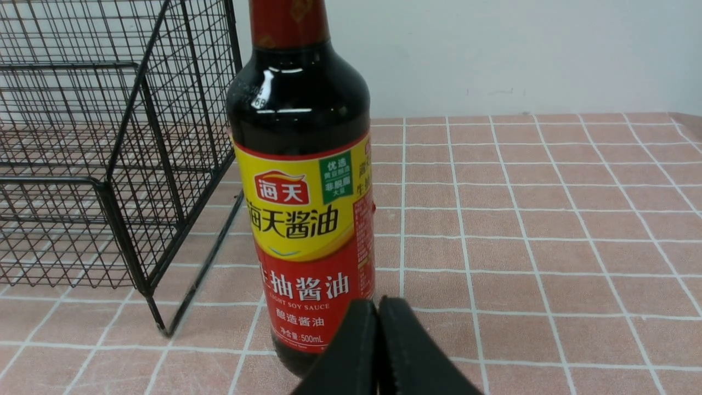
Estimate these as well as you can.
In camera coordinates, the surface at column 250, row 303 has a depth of 39 centimetres.
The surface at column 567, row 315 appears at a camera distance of 36 centimetres.
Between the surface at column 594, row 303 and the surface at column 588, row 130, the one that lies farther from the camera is the surface at column 588, row 130.
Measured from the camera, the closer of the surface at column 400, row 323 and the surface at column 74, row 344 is the surface at column 400, row 323.
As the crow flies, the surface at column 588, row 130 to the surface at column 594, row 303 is 29 centimetres.
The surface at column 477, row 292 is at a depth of 39 centimetres.
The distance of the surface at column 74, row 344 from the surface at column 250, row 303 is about 13 centimetres.
